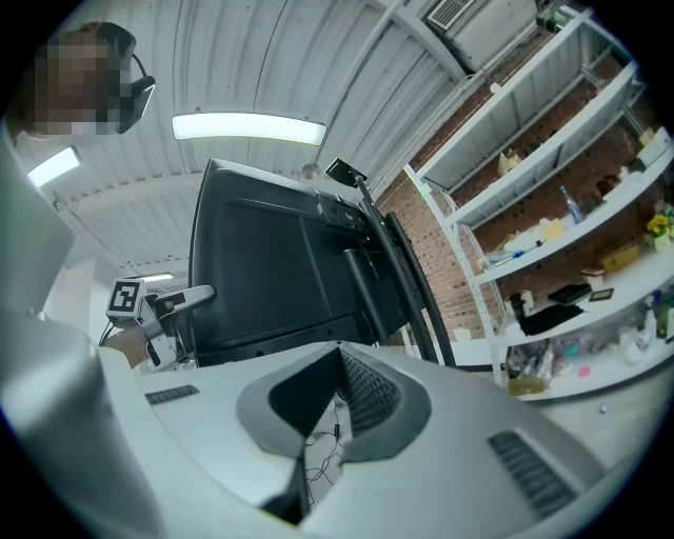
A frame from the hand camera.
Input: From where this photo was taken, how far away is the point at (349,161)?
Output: Its depth is about 1.91 m.
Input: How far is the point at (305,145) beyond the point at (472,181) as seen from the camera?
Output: Around 0.40 m deeper.
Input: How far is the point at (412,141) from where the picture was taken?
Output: Looks like 1.46 m.
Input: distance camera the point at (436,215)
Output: I'd estimate 0.97 m.
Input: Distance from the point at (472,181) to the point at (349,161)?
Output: Around 1.50 m, point to point.
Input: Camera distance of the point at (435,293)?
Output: Depth: 1.68 m.
